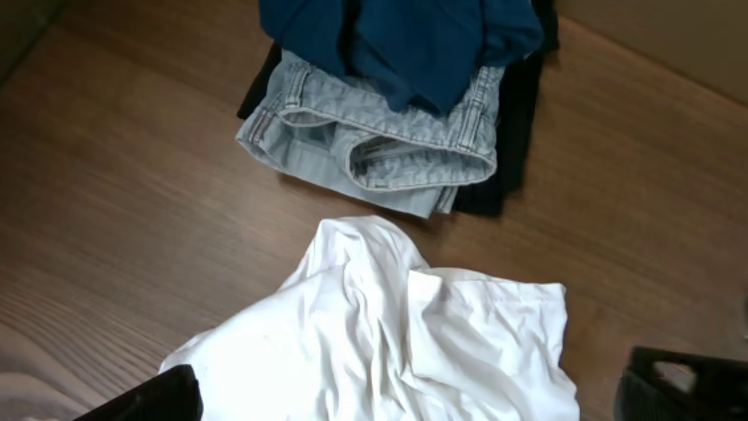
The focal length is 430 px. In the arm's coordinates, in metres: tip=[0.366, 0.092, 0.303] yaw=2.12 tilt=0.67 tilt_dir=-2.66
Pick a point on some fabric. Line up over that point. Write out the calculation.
Fabric: pixel (381, 371)
Where the gripper would land: (391, 343)
Error right in the picture ≈ -0.007 m
Error up in the picture ≈ -0.024 m
Picture right, in the arm's axes = (cos(yaw), sin(yaw)) = (cos(2.12), sin(2.12)) = (-0.522, 0.853)
Picture up, in the arm's axes = (-sin(yaw), cos(yaw)) = (-0.853, -0.522)
Move = error right × picture right + error up × picture up = -0.007 × (-0.522, 0.853) + (-0.024) × (-0.853, -0.522) = (0.024, 0.007) m
Goal = tip + move = (0.366, 0.092) + (0.024, 0.007) = (0.390, 0.099) m
Length of the move = √(0.024² + 0.007²) = 0.025 m
Lined up before the move (within 0.02 m)? 0.025 ≥ 0.02, so no
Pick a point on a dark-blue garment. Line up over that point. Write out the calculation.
Dark-blue garment: pixel (405, 41)
Where the gripper would land: (391, 343)
Error right in the picture ≈ 0.006 m
Error up in the picture ≈ 0.237 m
Picture right, in the arm's axes = (cos(yaw), sin(yaw)) = (cos(2.12), sin(2.12)) = (-0.522, 0.853)
Picture up, in the arm's axes = (-sin(yaw), cos(yaw)) = (-0.853, -0.522)
Move = error right × picture right + error up × picture up = 0.006 × (-0.522, 0.853) + 0.237 × (-0.853, -0.522) = (-0.205, -0.119) m
Goal = tip + move = (0.366, 0.092) + (-0.205, -0.119) = (0.161, -0.027) m
Length of the move = √((-0.205)² + (-0.119)²) = 0.237 m
Lined up before the move (within 0.02 m)? 0.237 ≥ 0.02, so no
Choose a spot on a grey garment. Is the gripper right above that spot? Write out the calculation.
Grey garment: pixel (323, 130)
Where the gripper would land: (391, 343)
Error right in the picture ≈ -0.065 m
Error up in the picture ≈ 0.185 m
Picture right, in the arm's axes = (cos(yaw), sin(yaw)) = (cos(2.12), sin(2.12)) = (-0.522, 0.853)
Picture up, in the arm's axes = (-sin(yaw), cos(yaw)) = (-0.853, -0.522)
Move = error right × picture right + error up × picture up = -0.065 × (-0.522, 0.853) + 0.185 × (-0.853, -0.522) = (-0.124, -0.152) m
Goal = tip + move = (0.366, 0.092) + (-0.124, -0.152) = (0.242, -0.060) m
Length of the move = √((-0.124)² + (-0.152)²) = 0.196 m
Lined up (within 0.02 m)? 0.196 ≥ 0.02, so no
